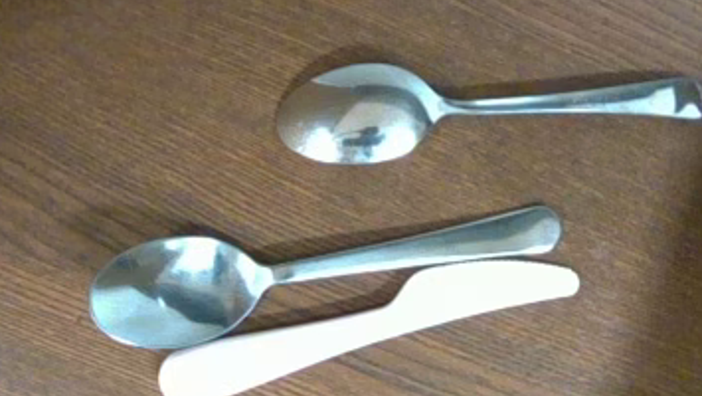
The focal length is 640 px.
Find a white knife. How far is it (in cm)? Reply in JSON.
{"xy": [210, 371], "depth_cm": 25.1}
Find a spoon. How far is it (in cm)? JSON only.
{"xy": [360, 113], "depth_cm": 26.5}
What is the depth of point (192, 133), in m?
0.267
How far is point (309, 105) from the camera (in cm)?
26.9
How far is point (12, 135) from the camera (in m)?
0.260
